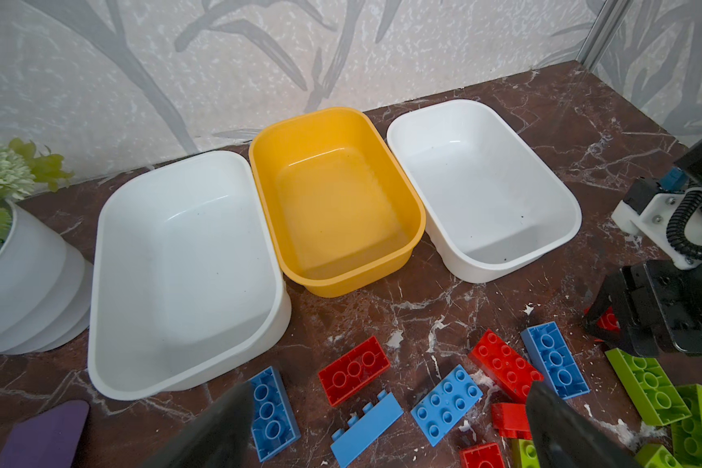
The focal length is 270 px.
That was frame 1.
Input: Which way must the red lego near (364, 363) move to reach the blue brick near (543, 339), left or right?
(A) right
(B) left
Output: A
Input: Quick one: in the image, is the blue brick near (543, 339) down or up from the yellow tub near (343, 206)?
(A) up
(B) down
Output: B
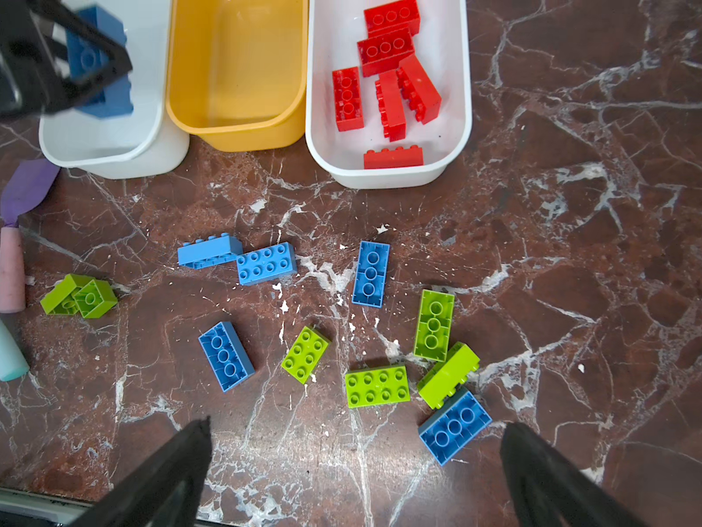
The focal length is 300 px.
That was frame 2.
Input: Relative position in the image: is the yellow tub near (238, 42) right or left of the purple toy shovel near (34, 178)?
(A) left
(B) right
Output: B
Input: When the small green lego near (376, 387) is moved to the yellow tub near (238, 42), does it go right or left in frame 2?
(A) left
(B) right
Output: A
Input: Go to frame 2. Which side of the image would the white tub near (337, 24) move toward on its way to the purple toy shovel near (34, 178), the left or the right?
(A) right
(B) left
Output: B
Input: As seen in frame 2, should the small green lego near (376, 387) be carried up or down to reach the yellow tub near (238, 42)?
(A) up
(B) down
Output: A
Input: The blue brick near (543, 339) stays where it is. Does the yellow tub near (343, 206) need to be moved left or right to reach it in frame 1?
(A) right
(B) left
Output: A
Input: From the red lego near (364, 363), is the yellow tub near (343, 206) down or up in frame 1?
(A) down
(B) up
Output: B
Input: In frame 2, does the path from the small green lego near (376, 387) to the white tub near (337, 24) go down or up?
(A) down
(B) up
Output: B
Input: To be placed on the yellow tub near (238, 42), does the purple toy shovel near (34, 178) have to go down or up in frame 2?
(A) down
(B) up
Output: B
